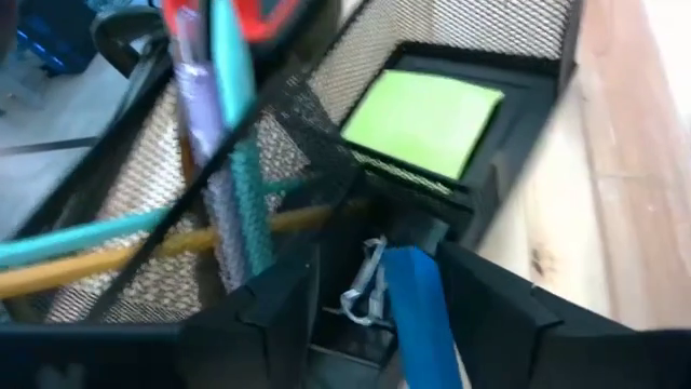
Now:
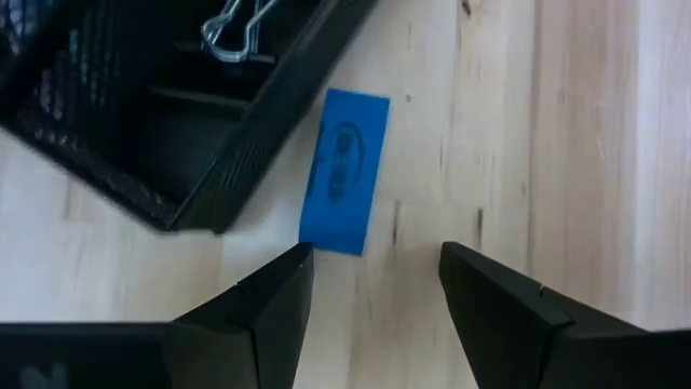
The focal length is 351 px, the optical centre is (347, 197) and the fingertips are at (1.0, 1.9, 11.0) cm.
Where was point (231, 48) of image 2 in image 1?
[362, 314]
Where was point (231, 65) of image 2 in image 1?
[365, 327]
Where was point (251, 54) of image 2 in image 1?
[377, 319]
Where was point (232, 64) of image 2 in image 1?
[365, 326]
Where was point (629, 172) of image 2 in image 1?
out of view
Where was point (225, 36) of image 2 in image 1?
[357, 303]
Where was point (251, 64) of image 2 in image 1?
[378, 328]
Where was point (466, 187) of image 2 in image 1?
out of view
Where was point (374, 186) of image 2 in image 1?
out of view
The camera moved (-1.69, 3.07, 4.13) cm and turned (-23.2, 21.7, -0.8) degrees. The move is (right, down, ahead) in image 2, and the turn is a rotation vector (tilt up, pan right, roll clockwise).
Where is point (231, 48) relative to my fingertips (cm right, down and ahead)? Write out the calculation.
Same point in image 1: (362, 314)
Lens distortion: small
With the camera's turn undone = (362, 314) rotated by (23.2, -21.7, 0.8) degrees = (225, 168)
Disparity in y = 168 − 48 = 120 px
Pixels from centre = 168 − 197 = -29 px
Depth = (focal length × move down − pixels from centre × move ahead) ÷ disparity = (351 × 3.07 − (-29) × 4.13) ÷ 120 = (1077.57 − (-119.77)) ÷ 120 = 1197.34 ÷ 120 = 10.0 cm
Right of the camera = (x − centre x) × depth ÷ focal length = (231 − 347) × 10.0 ÷ 351 = -3.3 cm
Down from the camera = (y − centre y) × depth ÷ focal length = (48 − 197) × 10.0 ÷ 351 = -4.2 cm
From the fingertips = (right, down, depth) − fingertips = (-3.3, -4.2, 10.0) − (1.0, 1.9, 11.0) = (-4.3, -6.1, -1.0) cm
Would the fingertips close on that exact spot? no
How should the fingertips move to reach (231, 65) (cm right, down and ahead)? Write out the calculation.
Same point in image 1: (365, 327)
Lens distortion: small
With the camera's turn undone = (365, 327) rotated by (23.2, -21.7, 0.8) degrees = (228, 180)
Disparity in y = 180 − 65 = 115 px
Pixels from centre = 180 − 197 = -17 px
Depth = (focal length × move down − pixels from centre × move ahead) ÷ disparity = (351 × 3.07 − (-17) × 4.13) ÷ 115 = (1077.57 − (-70.21)) ÷ 115 = 1147.78 ÷ 115 = 10.0 cm
Right of the camera = (x − centre x) × depth ÷ focal length = (231 − 347) × 10.0 ÷ 351 = -3.3 cm
Down from the camera = (y − centre y) × depth ÷ focal length = (65 − 197) × 10.0 ÷ 351 = -3.8 cm
From the fingertips = (right, down, depth) − fingertips = (-3.3, -3.8, 10.0) − (1.0, 1.9, 11.0) = (-4.3, -5.7, -1.0) cm
Would the fingertips close on that exact spot? no
